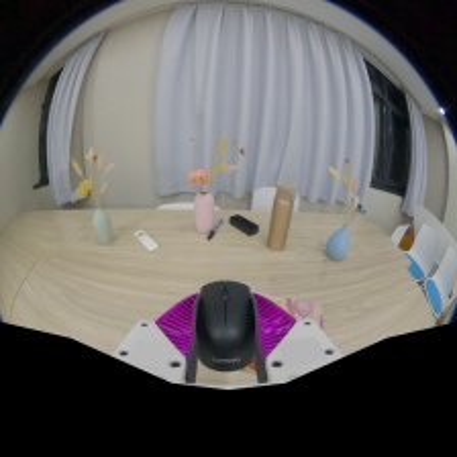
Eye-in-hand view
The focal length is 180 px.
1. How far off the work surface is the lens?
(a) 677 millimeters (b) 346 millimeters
(b) 346 millimeters
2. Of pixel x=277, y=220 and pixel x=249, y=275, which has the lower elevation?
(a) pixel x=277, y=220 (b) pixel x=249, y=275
(b) pixel x=249, y=275
